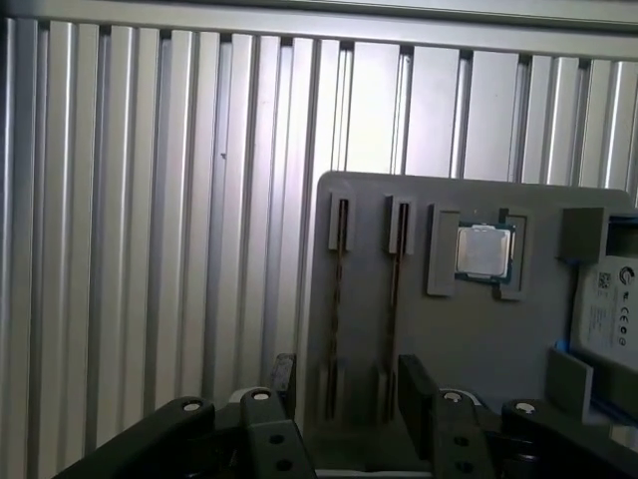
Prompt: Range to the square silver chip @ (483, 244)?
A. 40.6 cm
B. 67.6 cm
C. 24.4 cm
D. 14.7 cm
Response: C.

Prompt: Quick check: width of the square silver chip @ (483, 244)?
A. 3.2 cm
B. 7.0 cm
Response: A.

